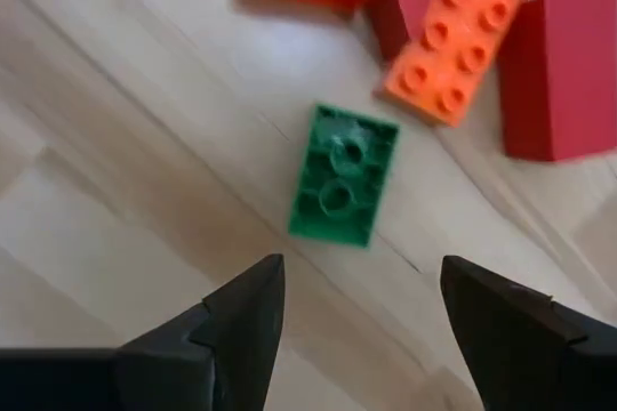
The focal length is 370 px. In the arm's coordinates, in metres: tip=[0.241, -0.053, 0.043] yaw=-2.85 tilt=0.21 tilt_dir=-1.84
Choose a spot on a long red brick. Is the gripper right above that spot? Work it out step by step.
Long red brick: at (559, 78)
Spot straight below the gripper: (353, 240)
Error right in the picture ≈ 0.072 m
Error up in the picture ≈ 0.060 m
Picture right, in the arm's axes = (cos(yaw), sin(yaw)) = (cos(-2.85), sin(-2.85)) = (-0.958, -0.287)
Picture up, in the arm's axes = (-sin(yaw), cos(yaw)) = (0.287, -0.958)
Move = error right · picture right + error up · picture up = 0.072 · (-0.958, -0.287) + 0.060 · (0.287, -0.958) = (-0.052, -0.078) m
Goal = tip + move = (0.241, -0.053) + (-0.052, -0.078) = (0.189, -0.131) m
Length of the move = √((-0.052)² + (-0.078)²) = 0.094 m
Lined up (within 0.02 m)? 0.094 ≥ 0.02, so no
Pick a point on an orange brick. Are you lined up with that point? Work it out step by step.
Orange brick: at (454, 57)
Spot straight below the gripper: (353, 240)
Error right in the picture ≈ 0.036 m
Error up in the picture ≈ 0.067 m
Picture right, in the arm's axes = (cos(yaw), sin(yaw)) = (cos(-2.85), sin(-2.85)) = (-0.958, -0.287)
Picture up, in the arm's axes = (-sin(yaw), cos(yaw)) = (0.287, -0.958)
Move = error right · picture right + error up · picture up = 0.036 · (-0.958, -0.287) + 0.067 · (0.287, -0.958) = (-0.015, -0.075) m
Goal = tip + move = (0.241, -0.053) + (-0.015, -0.075) = (0.226, -0.128) m
Length of the move = √((-0.015)² + (-0.075)²) = 0.076 m
Lined up (within 0.02 m)? 0.076 ≥ 0.02, so no
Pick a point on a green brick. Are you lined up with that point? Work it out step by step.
Green brick: at (344, 175)
Spot straight below the gripper: (353, 240)
Error right in the picture ≈ -0.003 m
Error up in the picture ≈ 0.025 m
Picture right, in the arm's axes = (cos(yaw), sin(yaw)) = (cos(-2.85), sin(-2.85)) = (-0.958, -0.287)
Picture up, in the arm's axes = (-sin(yaw), cos(yaw)) = (0.287, -0.958)
Move = error right · picture right + error up · picture up = -0.003 · (-0.958, -0.287) + 0.025 · (0.287, -0.958) = (0.010, -0.023) m
Goal = tip + move = (0.241, -0.053) + (0.010, -0.023) = (0.251, -0.076) m
Length of the move = √(0.010² + (-0.023)²) = 0.025 m
Lined up (within 0.02 m)? 0.025 ≥ 0.02, so no
